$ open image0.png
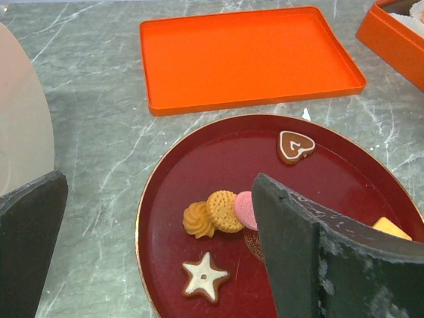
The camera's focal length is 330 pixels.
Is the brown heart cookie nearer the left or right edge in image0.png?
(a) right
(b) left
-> a
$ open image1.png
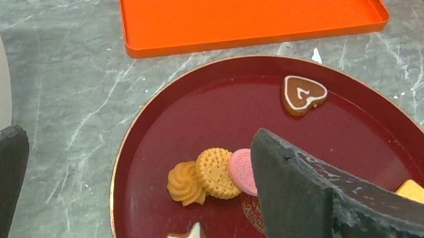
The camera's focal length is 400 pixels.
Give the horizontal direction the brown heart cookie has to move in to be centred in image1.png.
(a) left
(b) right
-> a
